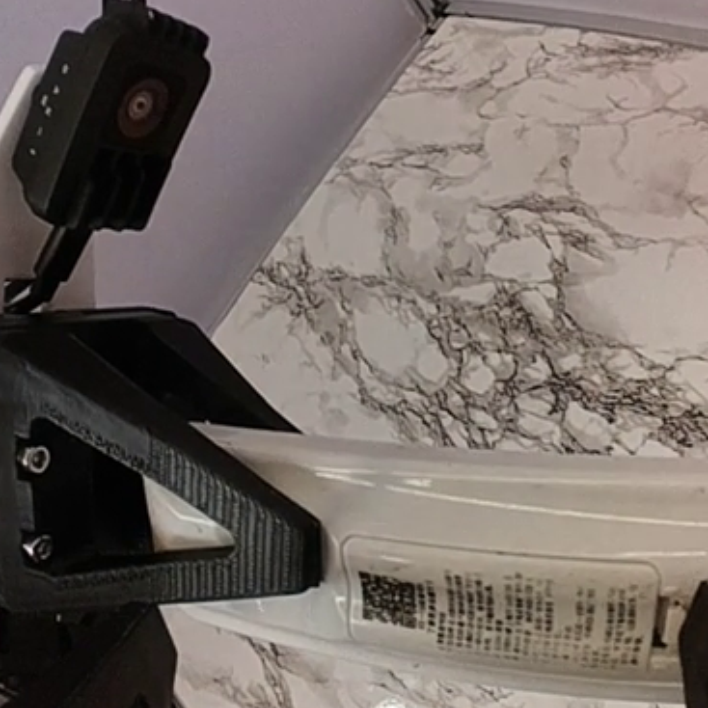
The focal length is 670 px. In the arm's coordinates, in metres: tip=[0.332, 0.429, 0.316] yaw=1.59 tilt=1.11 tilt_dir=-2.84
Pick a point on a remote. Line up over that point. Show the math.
Remote: at (527, 512)
Where the gripper would land: (475, 641)
Offset right in the image ≈ 0.014 m
Offset up in the image ≈ 0.020 m
Image right, in the arm's axes = (cos(yaw), sin(yaw)) = (cos(1.59), sin(1.59)) = (-0.019, 1.000)
Image up, in the arm's axes = (-sin(yaw), cos(yaw)) = (-1.000, -0.019)
Move = offset right × image right + offset up × image up = 0.014 × (-0.019, 1.000) + 0.020 × (-1.000, -0.019) = (-0.020, 0.014) m
Target = tip + move = (0.332, 0.429) + (-0.020, 0.014) = (0.312, 0.443) m
Length of the move = √((-0.020)² + 0.014²) = 0.024 m
Already lined up (within 0.02 m)? 0.024 ≥ 0.02, so no
